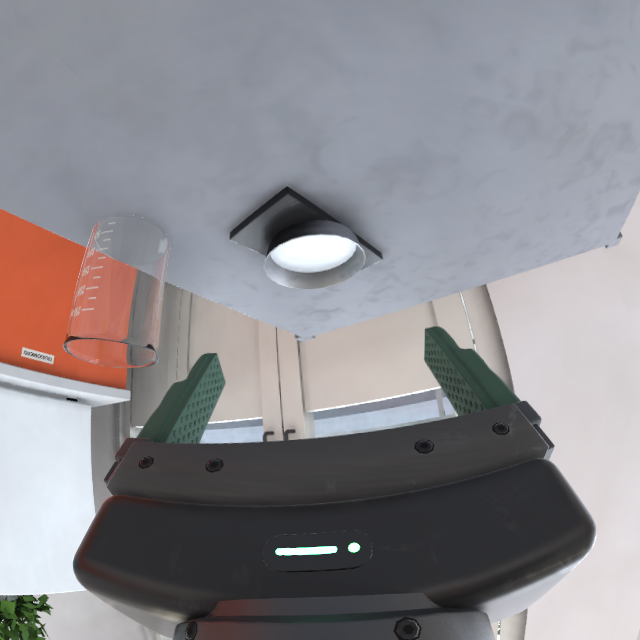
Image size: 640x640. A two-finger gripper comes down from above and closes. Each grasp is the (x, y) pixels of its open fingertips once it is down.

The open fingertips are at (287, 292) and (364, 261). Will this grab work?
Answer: No

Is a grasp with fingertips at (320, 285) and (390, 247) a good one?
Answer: No

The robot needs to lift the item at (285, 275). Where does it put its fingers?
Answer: [[263, 259], [354, 214]]

